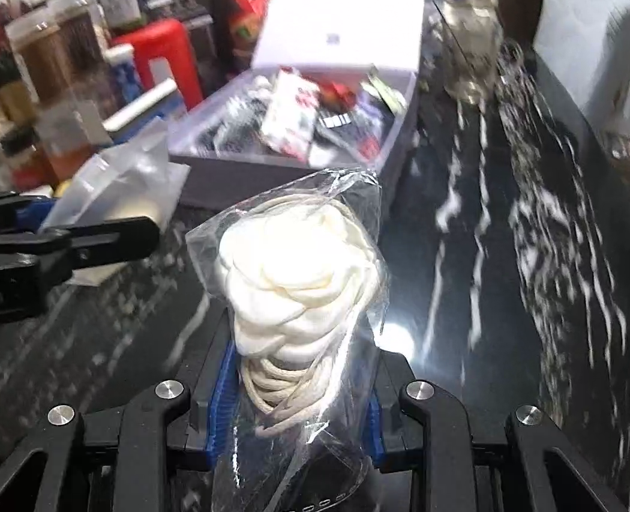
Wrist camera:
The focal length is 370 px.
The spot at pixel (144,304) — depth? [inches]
approx. 10.3 in
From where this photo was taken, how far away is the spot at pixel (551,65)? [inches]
approx. 23.8 in
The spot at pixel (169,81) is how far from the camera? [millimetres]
approx. 365 mm
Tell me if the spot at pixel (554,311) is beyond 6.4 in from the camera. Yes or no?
yes
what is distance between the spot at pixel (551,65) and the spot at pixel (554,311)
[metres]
approx. 0.686 m
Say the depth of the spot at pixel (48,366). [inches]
approx. 8.8 in
